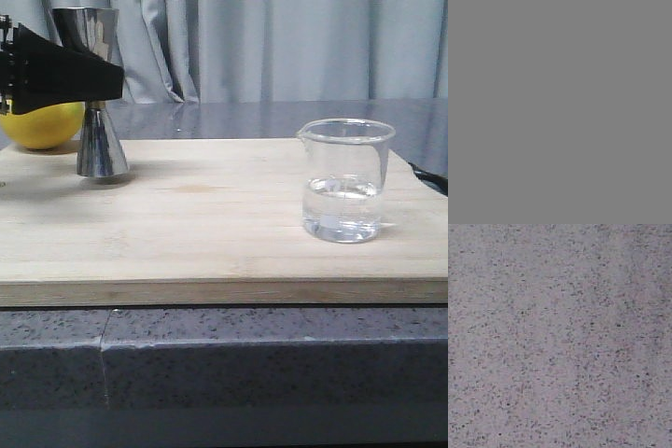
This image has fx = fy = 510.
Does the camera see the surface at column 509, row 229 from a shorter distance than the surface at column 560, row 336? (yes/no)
No.
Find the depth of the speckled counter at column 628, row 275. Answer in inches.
Approximately 17.1 inches.
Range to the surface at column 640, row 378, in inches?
Approximately 14.3 inches.
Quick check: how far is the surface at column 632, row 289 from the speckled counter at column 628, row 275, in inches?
Approximately 0.7 inches.
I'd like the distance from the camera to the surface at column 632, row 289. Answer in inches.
Approximately 16.7 inches.
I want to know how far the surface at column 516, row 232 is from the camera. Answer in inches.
Approximately 18.8 inches.
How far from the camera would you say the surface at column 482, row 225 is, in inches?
Approximately 19.1 inches.
